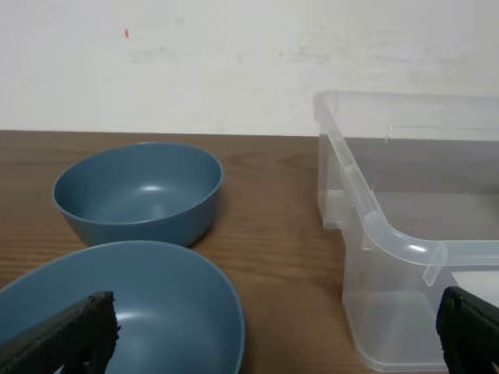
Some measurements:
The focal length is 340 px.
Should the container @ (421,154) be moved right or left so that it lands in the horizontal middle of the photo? left
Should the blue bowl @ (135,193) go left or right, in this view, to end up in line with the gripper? right
